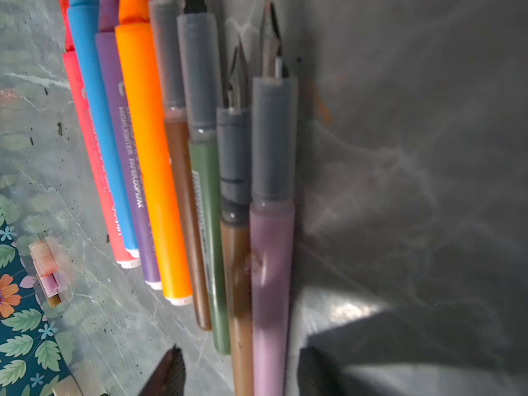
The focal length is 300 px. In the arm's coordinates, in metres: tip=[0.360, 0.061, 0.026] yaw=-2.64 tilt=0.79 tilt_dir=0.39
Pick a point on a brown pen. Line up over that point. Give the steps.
Brown pen: at (233, 116)
Spot straight below the gripper: (250, 350)
Offset right in the picture ≈ -0.005 m
Offset up in the picture ≈ 0.071 m
Picture right, in the arm's axes = (cos(yaw), sin(yaw)) = (cos(-2.64), sin(-2.64)) = (-0.877, -0.481)
Picture up, in the arm's axes = (-sin(yaw), cos(yaw)) = (0.481, -0.877)
Move = offset right · picture right + offset up · picture up = -0.005 · (-0.877, -0.481) + 0.071 · (0.481, -0.877) = (0.039, -0.060) m
Target = tip + move = (0.360, 0.061) + (0.039, -0.060) = (0.399, 0.001) m
Length of the move = √(0.039² + (-0.060)²) = 0.072 m
Lined up before the move (within 0.02 m)? 0.072 ≥ 0.02, so no
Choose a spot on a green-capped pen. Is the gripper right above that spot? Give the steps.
Green-capped pen: at (198, 22)
Spot straight below the gripper: (250, 350)
Offset right in the picture ≈ -0.018 m
Offset up in the picture ≈ 0.091 m
Picture right, in the arm's axes = (cos(yaw), sin(yaw)) = (cos(-2.64), sin(-2.64)) = (-0.877, -0.481)
Picture up, in the arm's axes = (-sin(yaw), cos(yaw)) = (0.481, -0.877)
Move = offset right · picture right + offset up · picture up = -0.018 · (-0.877, -0.481) + 0.091 · (0.481, -0.877) = (0.060, -0.071) m
Target = tip + move = (0.360, 0.061) + (0.060, -0.071) = (0.420, -0.010) m
Length of the move = √(0.060² + (-0.071)²) = 0.093 m
Lined up (within 0.02 m)? 0.093 ≥ 0.02, so no
